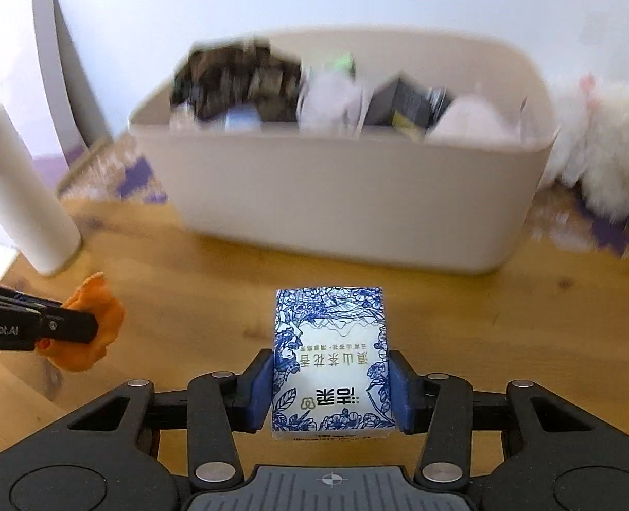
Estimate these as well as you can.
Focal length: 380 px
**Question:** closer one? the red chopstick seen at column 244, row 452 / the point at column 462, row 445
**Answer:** I can't see the red chopstick here.

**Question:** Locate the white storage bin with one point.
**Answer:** column 350, row 198

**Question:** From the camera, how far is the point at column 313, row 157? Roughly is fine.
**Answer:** approximately 209 millimeters

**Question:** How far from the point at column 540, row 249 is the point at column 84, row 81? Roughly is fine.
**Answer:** approximately 688 millimeters

